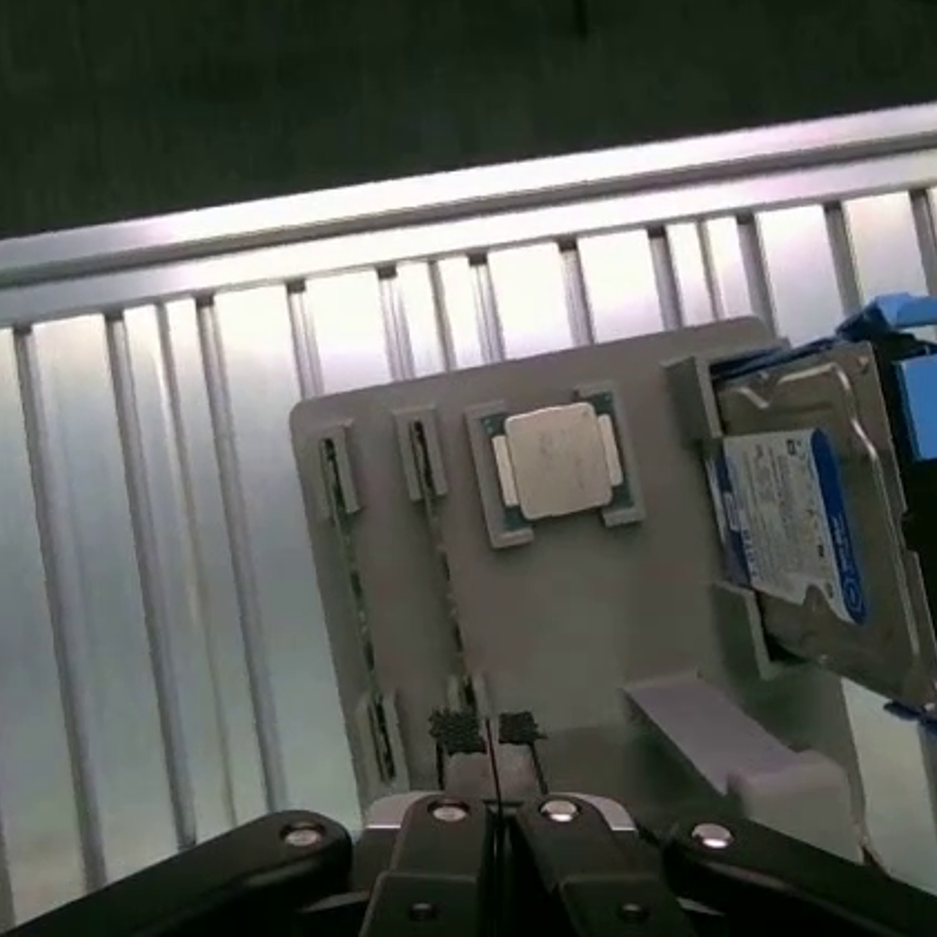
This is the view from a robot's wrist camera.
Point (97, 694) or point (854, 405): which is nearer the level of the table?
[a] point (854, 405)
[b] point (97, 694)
b
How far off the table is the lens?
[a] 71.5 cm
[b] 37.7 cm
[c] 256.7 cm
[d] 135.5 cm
b
